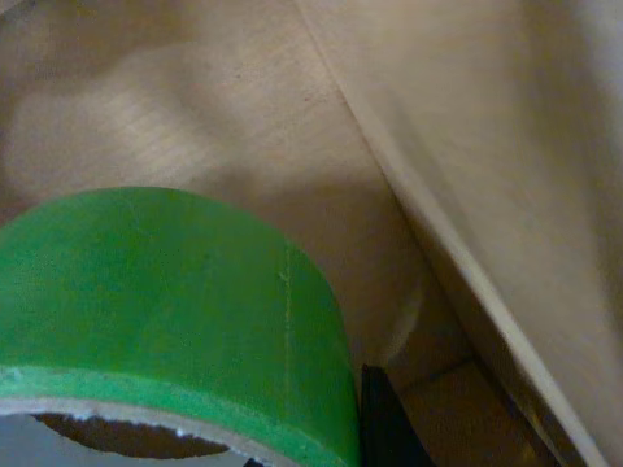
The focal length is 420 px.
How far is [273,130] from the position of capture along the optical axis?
11.8 centimetres

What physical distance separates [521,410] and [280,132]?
103 mm

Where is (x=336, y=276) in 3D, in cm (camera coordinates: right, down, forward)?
(0.8, 1.3, 13.1)

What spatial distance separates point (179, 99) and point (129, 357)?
0.083 meters

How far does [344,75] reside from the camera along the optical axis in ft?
0.366

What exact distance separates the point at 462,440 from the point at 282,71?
116mm

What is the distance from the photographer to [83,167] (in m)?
0.121

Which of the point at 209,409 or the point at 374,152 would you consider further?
the point at 374,152

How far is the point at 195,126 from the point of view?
4.65 inches

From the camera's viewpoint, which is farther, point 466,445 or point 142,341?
point 466,445

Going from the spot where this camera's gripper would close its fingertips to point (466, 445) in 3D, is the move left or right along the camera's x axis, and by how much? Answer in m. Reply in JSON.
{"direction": "right", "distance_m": 0.038}

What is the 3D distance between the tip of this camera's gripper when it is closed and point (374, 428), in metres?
0.031

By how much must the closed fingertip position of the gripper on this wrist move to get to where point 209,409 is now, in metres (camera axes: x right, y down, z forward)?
(-0.019, -0.013, -0.043)

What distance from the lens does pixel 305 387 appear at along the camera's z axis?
0.062 m

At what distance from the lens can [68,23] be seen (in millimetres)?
111

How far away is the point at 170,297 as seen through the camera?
2.43 inches

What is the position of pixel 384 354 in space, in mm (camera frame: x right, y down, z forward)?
(25, 40, 139)

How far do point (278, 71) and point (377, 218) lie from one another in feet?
0.163

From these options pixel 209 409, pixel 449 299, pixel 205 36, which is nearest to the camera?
pixel 209 409

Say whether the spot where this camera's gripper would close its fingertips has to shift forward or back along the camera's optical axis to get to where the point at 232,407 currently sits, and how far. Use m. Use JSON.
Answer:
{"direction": "back", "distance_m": 0.042}

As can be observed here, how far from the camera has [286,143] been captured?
119 millimetres

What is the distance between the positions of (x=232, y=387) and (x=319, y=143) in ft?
0.262

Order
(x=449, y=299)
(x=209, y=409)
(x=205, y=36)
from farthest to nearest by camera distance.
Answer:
(x=449, y=299)
(x=205, y=36)
(x=209, y=409)

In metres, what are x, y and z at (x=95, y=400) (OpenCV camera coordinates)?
(-0.025, 0.019, 0.050)

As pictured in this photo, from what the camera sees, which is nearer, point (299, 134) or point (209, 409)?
point (209, 409)

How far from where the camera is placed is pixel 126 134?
0.119m

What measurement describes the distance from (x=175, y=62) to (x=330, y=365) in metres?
0.088
